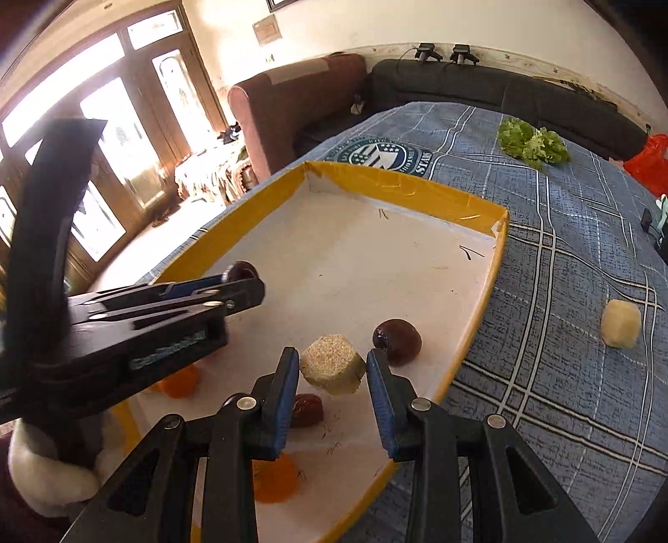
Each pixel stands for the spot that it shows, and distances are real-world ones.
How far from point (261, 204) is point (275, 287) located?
0.103 metres

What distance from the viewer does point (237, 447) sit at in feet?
0.184

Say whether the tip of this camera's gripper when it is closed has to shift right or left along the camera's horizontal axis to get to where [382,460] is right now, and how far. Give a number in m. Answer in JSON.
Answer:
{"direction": "right", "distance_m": 0.028}

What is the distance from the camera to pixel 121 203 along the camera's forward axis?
6.483ft

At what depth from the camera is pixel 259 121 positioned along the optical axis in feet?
3.334

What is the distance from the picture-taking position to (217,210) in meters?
1.941

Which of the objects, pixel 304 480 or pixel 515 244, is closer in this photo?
pixel 304 480

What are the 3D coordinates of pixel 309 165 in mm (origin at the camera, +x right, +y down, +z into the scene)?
(-23, -142, 271)

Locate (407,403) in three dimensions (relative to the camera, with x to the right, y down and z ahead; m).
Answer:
(0.026, 0.039, 0.078)

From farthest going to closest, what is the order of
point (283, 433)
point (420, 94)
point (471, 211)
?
point (420, 94) > point (471, 211) > point (283, 433)

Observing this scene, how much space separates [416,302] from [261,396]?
0.428ft

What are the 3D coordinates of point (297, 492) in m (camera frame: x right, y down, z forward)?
(-0.019, 0.116, 0.112)

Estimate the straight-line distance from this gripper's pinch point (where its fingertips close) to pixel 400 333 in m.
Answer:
0.042

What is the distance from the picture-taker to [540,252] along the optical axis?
0.175 metres

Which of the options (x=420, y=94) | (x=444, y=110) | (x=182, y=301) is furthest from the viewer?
(x=420, y=94)

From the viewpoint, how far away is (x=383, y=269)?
0.201 meters

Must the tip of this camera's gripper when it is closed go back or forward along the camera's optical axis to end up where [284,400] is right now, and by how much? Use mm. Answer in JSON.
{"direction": "back", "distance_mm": 48}

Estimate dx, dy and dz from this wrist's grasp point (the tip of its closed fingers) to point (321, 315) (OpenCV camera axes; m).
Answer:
(-0.007, -0.017, 0.057)

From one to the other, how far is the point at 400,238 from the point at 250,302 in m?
0.140

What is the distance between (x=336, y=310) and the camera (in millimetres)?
186

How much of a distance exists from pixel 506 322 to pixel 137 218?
10.433 ft

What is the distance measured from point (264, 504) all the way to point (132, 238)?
3134mm

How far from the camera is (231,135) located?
1.963 meters

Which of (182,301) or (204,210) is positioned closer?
(182,301)

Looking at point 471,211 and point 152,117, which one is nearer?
point 471,211

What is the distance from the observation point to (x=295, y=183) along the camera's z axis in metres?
0.278

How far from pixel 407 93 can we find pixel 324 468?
1592mm
